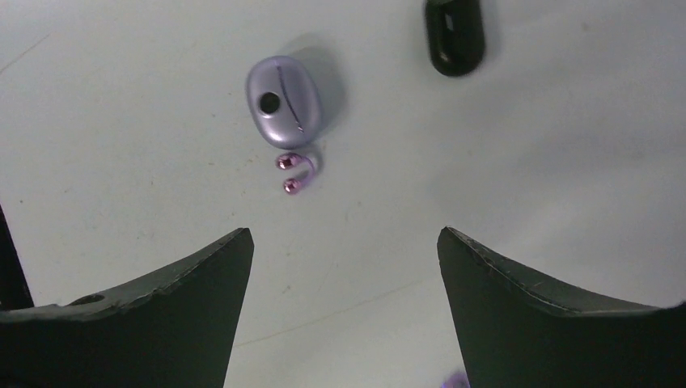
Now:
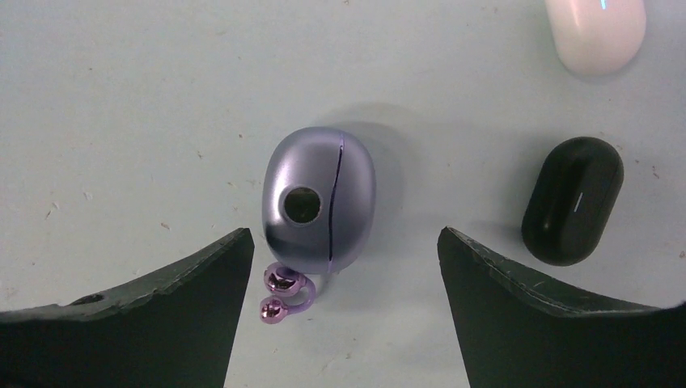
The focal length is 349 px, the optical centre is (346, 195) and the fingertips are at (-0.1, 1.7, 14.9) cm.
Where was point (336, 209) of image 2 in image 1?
[290, 98]
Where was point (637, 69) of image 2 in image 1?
out of view
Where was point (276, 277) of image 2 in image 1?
[281, 161]
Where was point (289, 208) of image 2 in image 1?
[263, 107]
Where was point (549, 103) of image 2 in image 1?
out of view
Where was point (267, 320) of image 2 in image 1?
[291, 192]
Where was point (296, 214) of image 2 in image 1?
[269, 108]
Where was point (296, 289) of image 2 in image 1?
[297, 165]
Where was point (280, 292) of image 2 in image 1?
[288, 169]
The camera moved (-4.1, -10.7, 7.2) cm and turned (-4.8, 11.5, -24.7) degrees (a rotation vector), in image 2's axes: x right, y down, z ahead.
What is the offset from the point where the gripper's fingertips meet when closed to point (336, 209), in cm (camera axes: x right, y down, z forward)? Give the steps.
Same point in image 1: (290, 98)
Lens distortion: small
Corrected for the turn = (290, 98) rotated by (4.8, -11.5, 24.7) degrees = (271, 30)
Parallax in y = 30 - 209 = -179 px
Pixels from centre = 30 - 195 = -165 px
Depth = (focal length * move down - pixels from centre * move ahead) / parallax = (349 * (-10.7) - (-165) * 7.2) / (-179) = (-3734.3 - (-1188)) / (-179) = -2546.3 / (-179) = 14.2 cm
Right of the camera = (x - centre x) * depth / focal length = (336 - 346) * 14.2 / 349 = -0.4 cm
Down from the camera = (y - centre y) * depth / focal length = (209 - 195) * 14.2 / 349 = 0.6 cm
From the fingertips = (right, down, depth) - fingertips = (-0.4, 0.6, 14.2) - (-0.1, 1.7, 14.9) = (-0.3, -1.1, -0.7) cm
Is that point where the fingertips would close? maybe
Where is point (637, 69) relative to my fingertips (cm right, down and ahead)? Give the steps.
Same point in image 1: out of view, so can't triangulate
Estimated depth ~ 18.7 cm
Right of the camera ~ 15.8 cm
Down from the camera ~ -6.8 cm
From the fingertips = (right, down, depth) - fingertips = (15.8, -6.8, 18.7) - (-0.1, 1.7, 14.9) = (15.9, -8.5, 3.8) cm
Is that point where the fingertips would close? no
